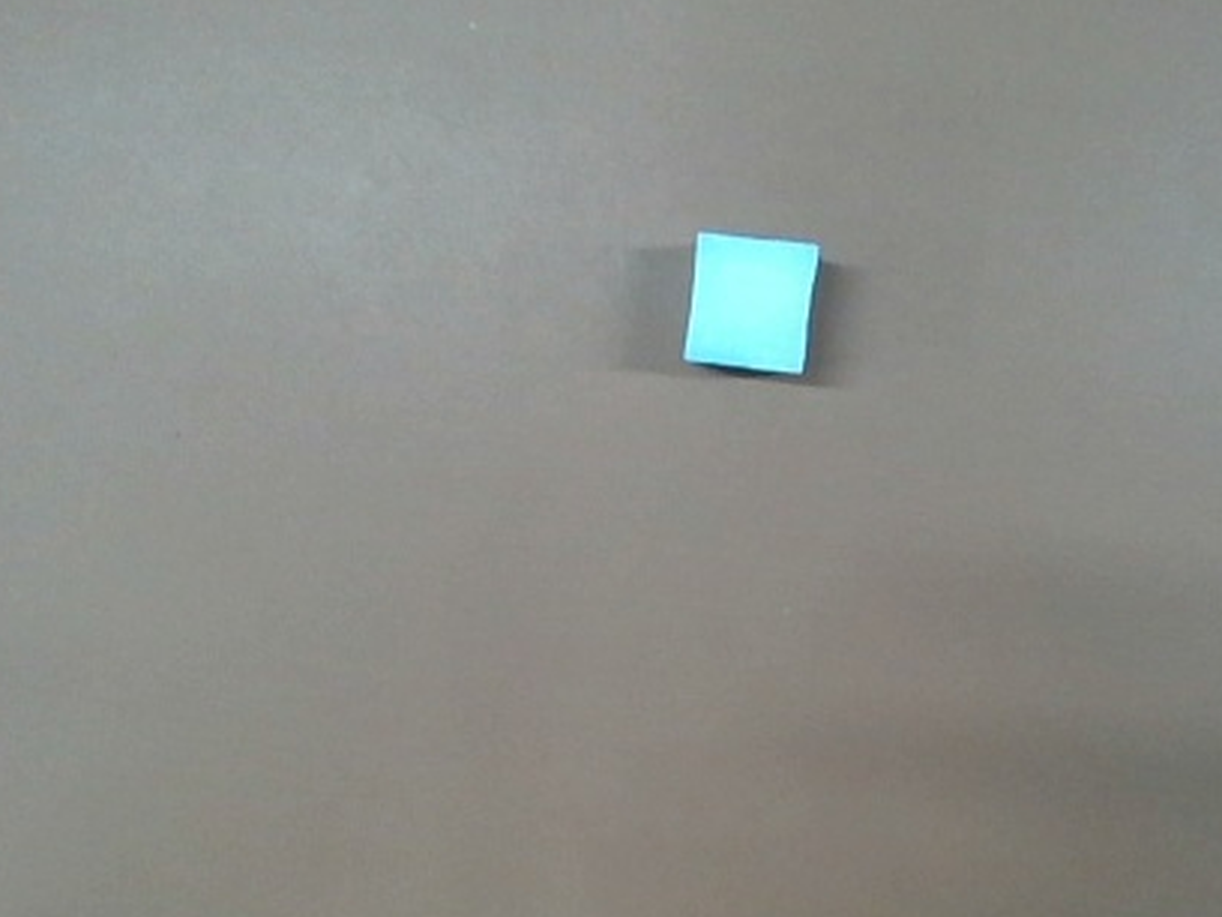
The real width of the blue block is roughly 5.7 centimeters.
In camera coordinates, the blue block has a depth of 56.3 centimeters.
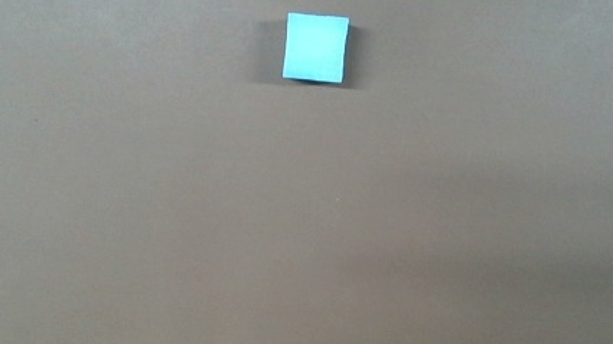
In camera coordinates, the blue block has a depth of 54.1 centimeters.
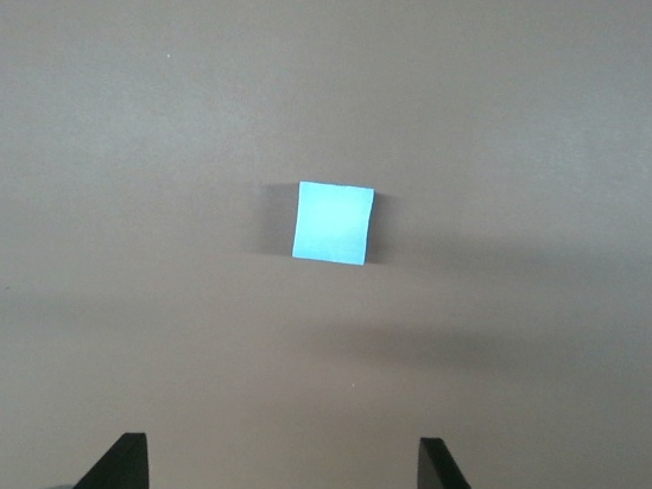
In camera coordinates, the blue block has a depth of 36.5 centimeters.
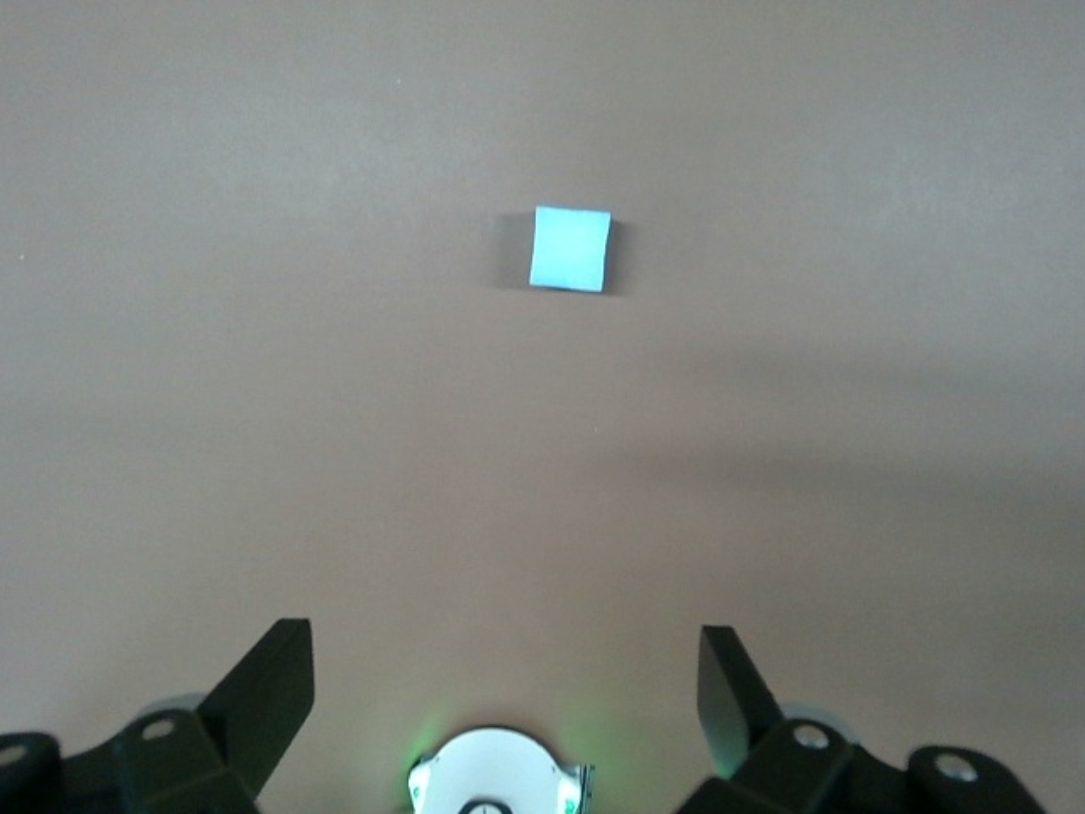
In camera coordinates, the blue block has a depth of 52.1 centimeters.
